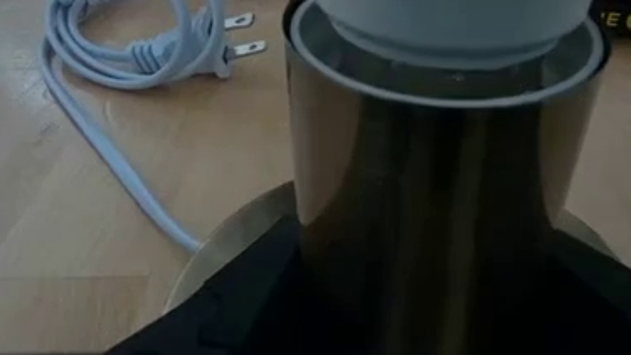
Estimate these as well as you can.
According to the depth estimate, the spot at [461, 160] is 6.4 centimetres from the camera.
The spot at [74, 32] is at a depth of 24.6 centimetres.
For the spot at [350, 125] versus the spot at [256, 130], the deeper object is the spot at [256, 130].
